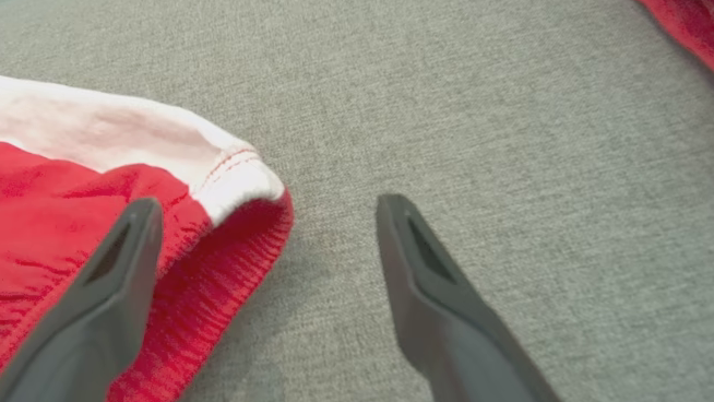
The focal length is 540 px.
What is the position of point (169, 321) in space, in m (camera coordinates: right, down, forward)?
(-0.049, 0.032, 0.136)

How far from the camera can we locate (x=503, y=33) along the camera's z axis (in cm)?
21.2

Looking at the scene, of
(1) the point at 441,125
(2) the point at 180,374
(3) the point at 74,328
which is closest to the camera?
(3) the point at 74,328

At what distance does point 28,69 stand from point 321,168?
0.18m

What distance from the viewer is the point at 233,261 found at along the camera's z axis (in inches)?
5.75

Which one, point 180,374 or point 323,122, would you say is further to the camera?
point 323,122

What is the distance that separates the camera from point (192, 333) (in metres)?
0.14

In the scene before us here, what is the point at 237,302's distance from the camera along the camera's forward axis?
0.472 ft

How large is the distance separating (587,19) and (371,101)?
3.33 inches

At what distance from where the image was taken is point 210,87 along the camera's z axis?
21.4 cm

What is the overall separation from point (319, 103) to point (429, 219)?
65 millimetres

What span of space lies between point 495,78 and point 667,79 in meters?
0.05

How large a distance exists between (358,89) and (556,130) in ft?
0.22

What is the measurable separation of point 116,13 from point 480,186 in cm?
22.5

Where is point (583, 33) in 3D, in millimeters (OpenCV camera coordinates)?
(79, -60, 206)

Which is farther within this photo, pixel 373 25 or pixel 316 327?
pixel 373 25

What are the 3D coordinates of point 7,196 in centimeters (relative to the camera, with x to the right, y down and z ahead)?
(-11.9, -0.1, 16.5)

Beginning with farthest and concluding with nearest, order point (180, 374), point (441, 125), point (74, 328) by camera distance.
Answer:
point (441, 125), point (180, 374), point (74, 328)

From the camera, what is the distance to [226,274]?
0.14m

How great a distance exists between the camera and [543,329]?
0.14 metres

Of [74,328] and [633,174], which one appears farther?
[633,174]

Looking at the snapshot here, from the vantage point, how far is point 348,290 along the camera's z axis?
151 mm

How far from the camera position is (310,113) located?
19.6 centimetres
